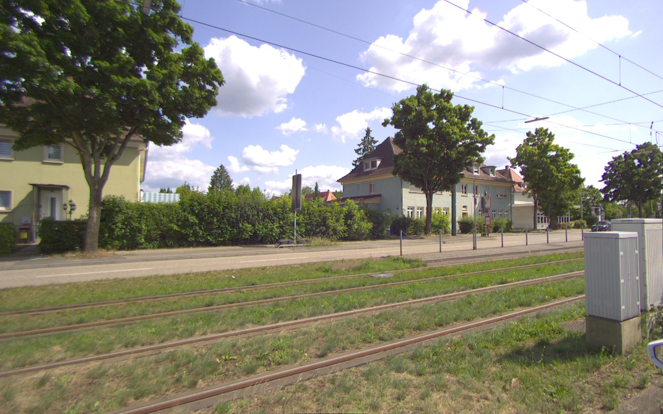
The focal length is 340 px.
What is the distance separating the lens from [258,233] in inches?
828

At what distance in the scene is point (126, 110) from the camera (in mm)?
14193

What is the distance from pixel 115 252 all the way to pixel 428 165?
75.5ft

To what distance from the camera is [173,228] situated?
1853 centimetres

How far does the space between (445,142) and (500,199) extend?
22.7 m

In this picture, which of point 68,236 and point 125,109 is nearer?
point 125,109

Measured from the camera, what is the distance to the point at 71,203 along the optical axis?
67.1 ft

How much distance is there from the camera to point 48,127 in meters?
13.9

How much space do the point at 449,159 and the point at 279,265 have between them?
2079cm

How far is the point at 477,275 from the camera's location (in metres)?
8.19

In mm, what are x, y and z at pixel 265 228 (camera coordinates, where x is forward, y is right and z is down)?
(21065, -4286, 1154)

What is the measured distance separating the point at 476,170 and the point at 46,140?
42.3 m

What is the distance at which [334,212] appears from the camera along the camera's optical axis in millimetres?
23619

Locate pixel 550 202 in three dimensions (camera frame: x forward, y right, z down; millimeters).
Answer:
(47566, 30248, -984)

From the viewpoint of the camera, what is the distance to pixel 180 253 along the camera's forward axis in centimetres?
1398

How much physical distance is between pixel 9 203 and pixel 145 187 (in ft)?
22.3

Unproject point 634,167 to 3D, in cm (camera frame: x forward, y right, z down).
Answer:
(5458, 4832, -645)

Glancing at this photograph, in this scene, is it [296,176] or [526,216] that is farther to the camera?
[526,216]

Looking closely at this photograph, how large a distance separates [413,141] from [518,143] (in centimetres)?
2084

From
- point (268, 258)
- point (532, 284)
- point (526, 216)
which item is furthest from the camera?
point (526, 216)

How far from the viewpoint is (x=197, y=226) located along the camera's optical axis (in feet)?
62.6

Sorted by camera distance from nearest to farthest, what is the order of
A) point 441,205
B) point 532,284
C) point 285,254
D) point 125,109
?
point 532,284
point 285,254
point 125,109
point 441,205
